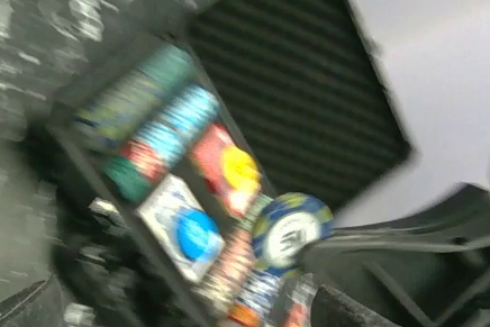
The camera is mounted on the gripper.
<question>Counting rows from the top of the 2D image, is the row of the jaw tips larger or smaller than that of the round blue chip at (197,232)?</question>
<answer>larger</answer>
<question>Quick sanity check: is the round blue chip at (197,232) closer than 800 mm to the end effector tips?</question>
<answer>yep</answer>
